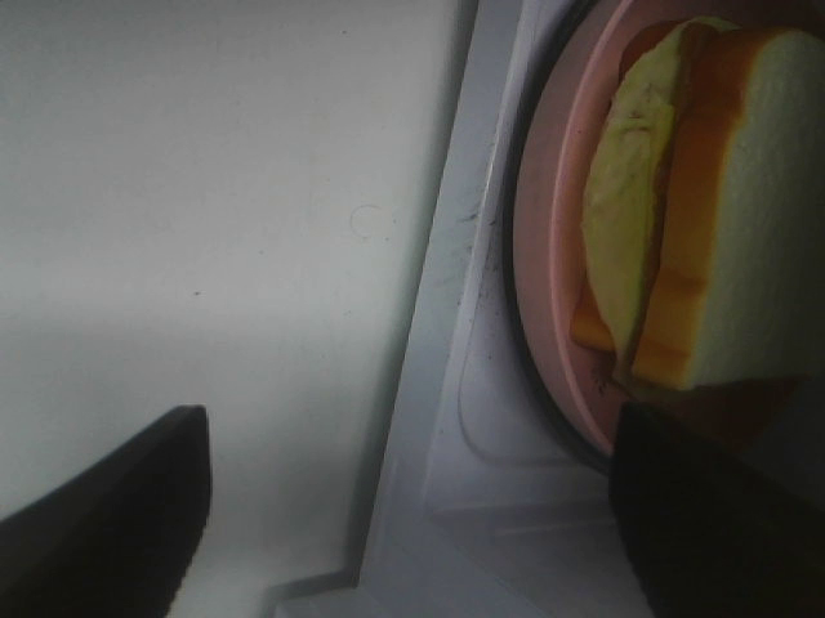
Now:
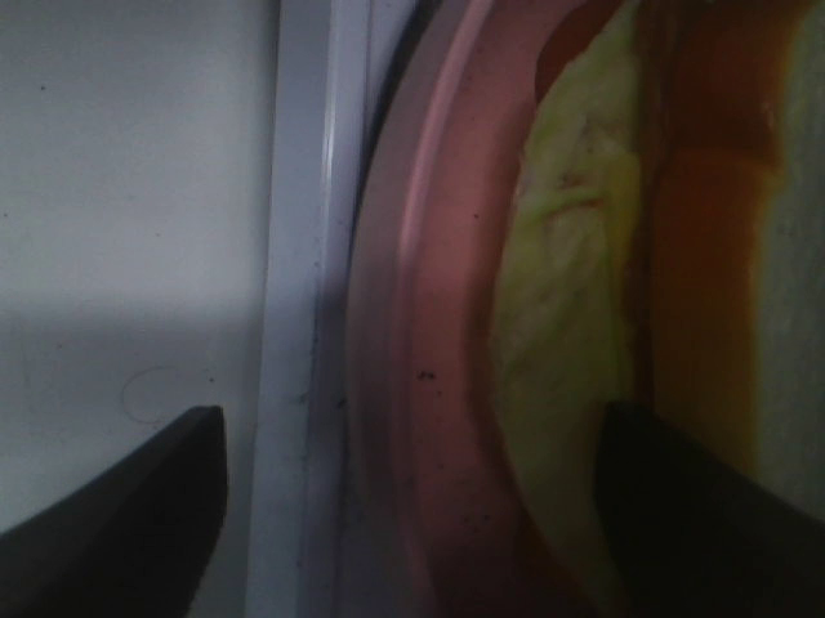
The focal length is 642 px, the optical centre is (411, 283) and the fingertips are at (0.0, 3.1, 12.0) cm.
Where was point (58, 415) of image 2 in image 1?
[320, 217]
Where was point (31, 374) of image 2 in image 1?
[311, 187]
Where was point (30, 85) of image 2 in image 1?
out of view
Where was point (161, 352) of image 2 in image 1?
[373, 194]
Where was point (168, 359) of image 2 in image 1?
[375, 200]
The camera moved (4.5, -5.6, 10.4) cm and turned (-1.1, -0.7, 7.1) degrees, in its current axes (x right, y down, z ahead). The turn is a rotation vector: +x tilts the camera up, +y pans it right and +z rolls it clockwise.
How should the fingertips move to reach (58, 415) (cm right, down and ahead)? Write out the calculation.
Match in image 1: (320, 217)
Lens distortion: small
With the camera's turn undone = (320, 217) rotated by (1.1, 0.7, -7.1) degrees = (320, 216)
Disparity in x = 320 - 58 = 262 px
Pixels from centre = 320 - 411 = -91 px
Depth = (focal length × move right - pixels from centre × move ahead) / disparity = (642 × 4.5 - (-91) × 10.4) / 262 = (2889 - (-946.4)) / 262 = 3835.4 / 262 = 14.6 cm
Right of the camera = (x - centre x) × depth / focal length = (58 - 411) × 14.6 / 642 = -8.0 cm
Down from the camera = (y - centre y) × depth / focal length = (415 - 283) × 14.6 / 642 = 3.0 cm
From the fingertips = (right, down, depth) - fingertips = (-8.0, 3.0, 14.6) - (0.0, 3.1, 12.0) = (-8.0, -0.1, 2.6) cm
Between the fingers? no
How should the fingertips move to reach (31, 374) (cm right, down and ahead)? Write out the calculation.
Match in image 1: (311, 187)
Lens distortion: small
With the camera's turn undone = (311, 187) rotated by (1.1, 0.7, -7.1) degrees = (307, 187)
Disparity in x = 307 - 31 = 276 px
Pixels from centre = 307 - 411 = -104 px
Depth = (focal length × move right - pixels from centre × move ahead) / disparity = (642 × 4.5 - (-104) × 10.4) / 276 = (2889 - (-1081.6)) / 276 = 3970.6 / 276 = 14.4 cm
Right of the camera = (x - centre x) × depth / focal length = (31 - 411) × 14.4 / 642 = -8.5 cm
Down from the camera = (y - centre y) × depth / focal length = (374 - 283) × 14.4 / 642 = 2.0 cm
From the fingertips = (right, down, depth) - fingertips = (-8.5, 2.0, 14.4) - (0.0, 3.1, 12.0) = (-8.5, -1.1, 2.4) cm
Between the fingers? no
